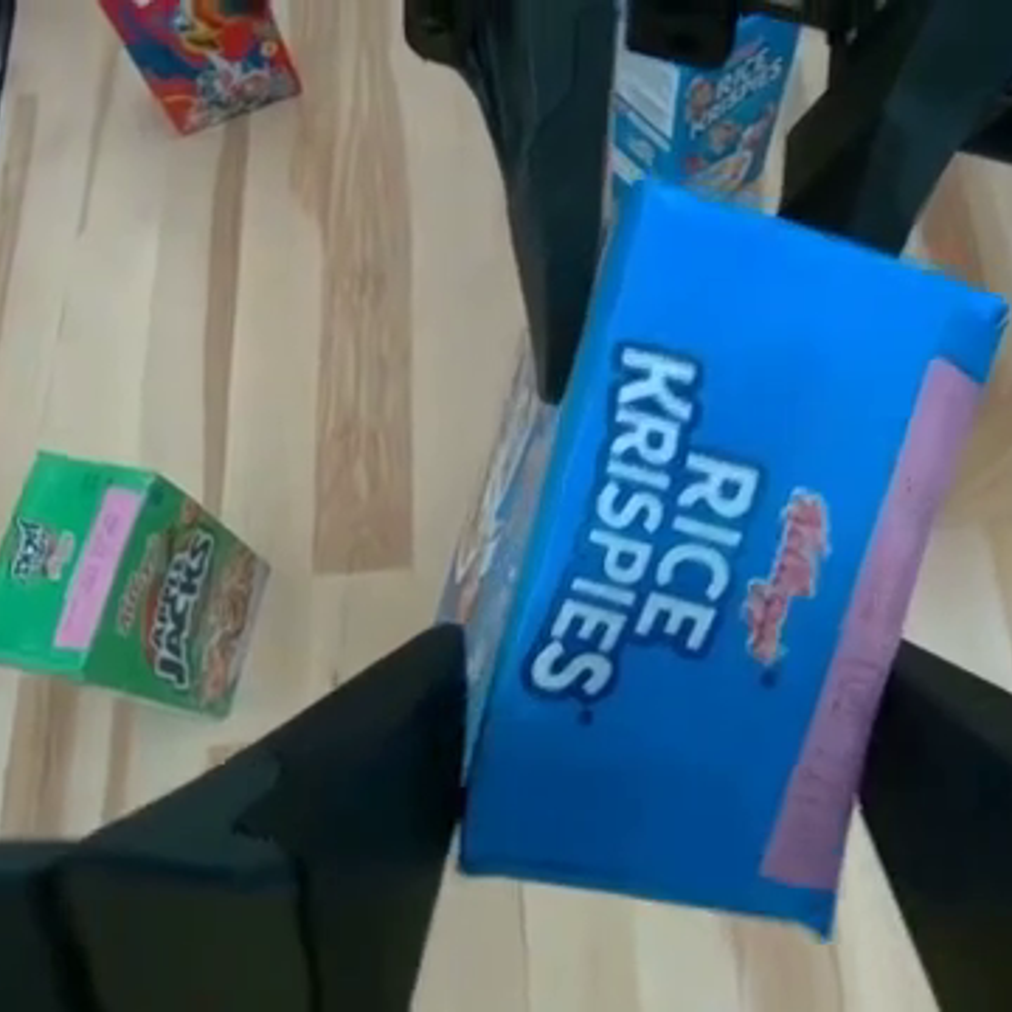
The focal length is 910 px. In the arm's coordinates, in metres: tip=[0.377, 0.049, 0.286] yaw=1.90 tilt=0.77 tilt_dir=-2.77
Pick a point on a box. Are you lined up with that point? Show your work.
Box: pixel (718, 549)
Where the gripper would land, going straight down: (658, 666)
Offset right in the image: about 0.005 m
Offset up in the image: about 0.006 m
Image right, in the arm's axes = (cos(yaw), sin(yaw)) = (cos(1.90), sin(1.90)) = (-0.323, 0.946)
Image up, in the arm's axes = (-sin(yaw), cos(yaw)) = (-0.946, -0.323)
Move = offset right * image right + offset up * image up = 0.005 * (-0.323, 0.946) + 0.006 * (-0.946, -0.323) = (-0.007, 0.003) m
New position = tip + move = (0.377, 0.049) + (-0.007, 0.003) = (0.370, 0.052) m
Length of the move = sqrt((-0.007)^2 + 0.003^2) = 0.008 m
Lined up (within 0.02 m)? 0.008 < 0.02, so yes
